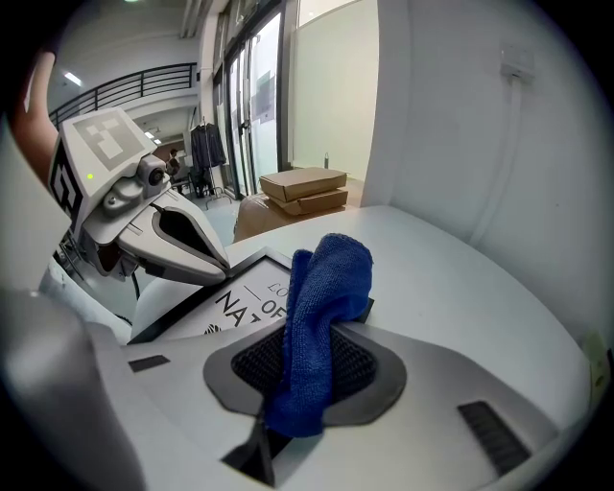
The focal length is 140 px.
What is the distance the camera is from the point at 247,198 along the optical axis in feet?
1.847

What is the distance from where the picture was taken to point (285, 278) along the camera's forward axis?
156 millimetres

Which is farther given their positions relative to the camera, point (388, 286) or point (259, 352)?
point (388, 286)

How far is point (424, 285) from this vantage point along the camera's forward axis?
156mm

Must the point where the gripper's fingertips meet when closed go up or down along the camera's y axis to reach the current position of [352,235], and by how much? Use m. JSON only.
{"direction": "up", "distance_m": 0.070}

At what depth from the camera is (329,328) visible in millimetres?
86

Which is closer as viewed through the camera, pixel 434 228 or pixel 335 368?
pixel 335 368

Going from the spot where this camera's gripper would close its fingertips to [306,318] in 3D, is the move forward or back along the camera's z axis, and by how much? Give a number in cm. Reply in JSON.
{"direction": "back", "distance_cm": 2.2}

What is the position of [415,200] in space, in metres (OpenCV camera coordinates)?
(0.305, -0.123, 0.342)

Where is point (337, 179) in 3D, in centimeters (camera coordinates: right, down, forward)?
(10.1, -21.8, 45.5)

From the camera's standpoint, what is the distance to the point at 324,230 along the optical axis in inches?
10.34

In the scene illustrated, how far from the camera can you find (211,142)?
1833mm

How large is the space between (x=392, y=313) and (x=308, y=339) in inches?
4.00

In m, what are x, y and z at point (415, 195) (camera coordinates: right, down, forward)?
(0.302, -0.138, 0.336)

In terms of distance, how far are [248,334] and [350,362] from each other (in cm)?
5.8

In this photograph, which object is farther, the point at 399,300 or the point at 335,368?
the point at 399,300

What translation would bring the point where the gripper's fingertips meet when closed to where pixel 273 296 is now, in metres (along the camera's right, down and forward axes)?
(-0.026, -0.002, 0.030)

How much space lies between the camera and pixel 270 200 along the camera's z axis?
51.3 centimetres

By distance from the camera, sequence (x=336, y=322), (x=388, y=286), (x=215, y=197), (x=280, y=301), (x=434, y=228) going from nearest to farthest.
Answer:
(x=336, y=322) < (x=280, y=301) < (x=388, y=286) < (x=434, y=228) < (x=215, y=197)

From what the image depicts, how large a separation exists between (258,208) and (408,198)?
1.588 ft

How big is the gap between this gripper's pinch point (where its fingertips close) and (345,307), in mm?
37

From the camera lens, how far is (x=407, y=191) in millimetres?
350

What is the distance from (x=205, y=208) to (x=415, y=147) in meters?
2.888

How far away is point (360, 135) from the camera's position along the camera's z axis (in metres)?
0.644

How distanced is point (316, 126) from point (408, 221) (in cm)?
92.0

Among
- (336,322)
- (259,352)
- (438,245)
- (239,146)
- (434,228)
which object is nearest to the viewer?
(259,352)

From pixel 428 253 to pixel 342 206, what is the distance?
1.084 feet
